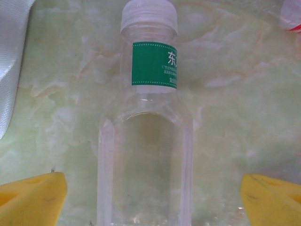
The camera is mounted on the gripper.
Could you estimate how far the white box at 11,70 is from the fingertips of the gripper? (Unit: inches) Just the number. 5.3
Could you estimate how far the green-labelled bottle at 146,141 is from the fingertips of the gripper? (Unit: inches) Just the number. 2.8
